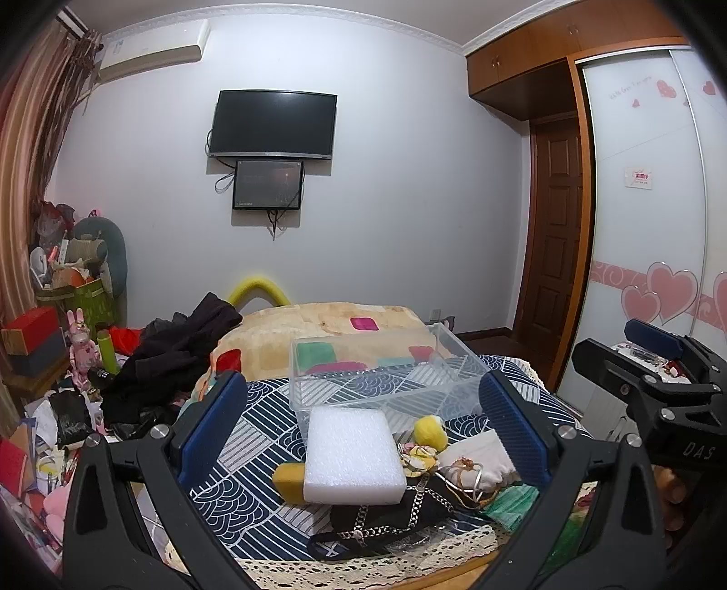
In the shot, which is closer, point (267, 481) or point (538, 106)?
point (267, 481)

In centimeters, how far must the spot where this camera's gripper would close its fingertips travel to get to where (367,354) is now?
33.3

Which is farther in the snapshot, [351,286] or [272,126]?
[351,286]

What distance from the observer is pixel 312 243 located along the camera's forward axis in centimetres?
166.1

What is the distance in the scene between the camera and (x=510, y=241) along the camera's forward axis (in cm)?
216.5

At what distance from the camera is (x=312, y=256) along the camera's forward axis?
66.27 inches

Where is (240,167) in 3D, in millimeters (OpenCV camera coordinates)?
(-691, -704, 1342)

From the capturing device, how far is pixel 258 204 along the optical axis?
143.1 centimetres

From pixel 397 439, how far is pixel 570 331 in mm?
1318

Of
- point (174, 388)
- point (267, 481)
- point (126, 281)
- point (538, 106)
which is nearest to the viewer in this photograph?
point (267, 481)

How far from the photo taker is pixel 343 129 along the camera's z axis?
1529 mm

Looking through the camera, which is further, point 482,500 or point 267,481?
point 267,481

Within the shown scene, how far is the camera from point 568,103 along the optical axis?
127.8 cm

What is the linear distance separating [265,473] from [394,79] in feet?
7.011

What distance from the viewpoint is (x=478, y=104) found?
1.752 m

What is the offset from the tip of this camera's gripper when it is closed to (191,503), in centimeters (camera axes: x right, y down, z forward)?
(-4.2, 1.6, -8.8)

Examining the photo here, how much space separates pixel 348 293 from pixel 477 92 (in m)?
1.844

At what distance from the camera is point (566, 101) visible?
1273 millimetres

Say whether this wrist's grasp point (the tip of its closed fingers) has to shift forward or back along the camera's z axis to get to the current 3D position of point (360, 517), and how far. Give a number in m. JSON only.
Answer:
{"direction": "forward", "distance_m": 0.050}

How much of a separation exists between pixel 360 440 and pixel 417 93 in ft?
6.910

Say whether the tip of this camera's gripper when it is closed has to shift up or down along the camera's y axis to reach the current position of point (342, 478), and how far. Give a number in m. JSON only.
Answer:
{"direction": "down", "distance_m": 0.097}

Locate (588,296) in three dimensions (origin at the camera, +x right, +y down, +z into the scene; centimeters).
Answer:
(112.9, 1.5, 107.6)

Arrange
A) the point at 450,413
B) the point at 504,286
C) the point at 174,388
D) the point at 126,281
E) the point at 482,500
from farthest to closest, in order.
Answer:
1. the point at 504,286
2. the point at 126,281
3. the point at 174,388
4. the point at 450,413
5. the point at 482,500

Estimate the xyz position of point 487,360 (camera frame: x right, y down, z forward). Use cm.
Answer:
(23.1, 12.7, 47.8)

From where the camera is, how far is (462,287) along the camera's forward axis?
2111mm

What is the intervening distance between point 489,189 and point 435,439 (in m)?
2.166

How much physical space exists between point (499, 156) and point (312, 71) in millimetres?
1595
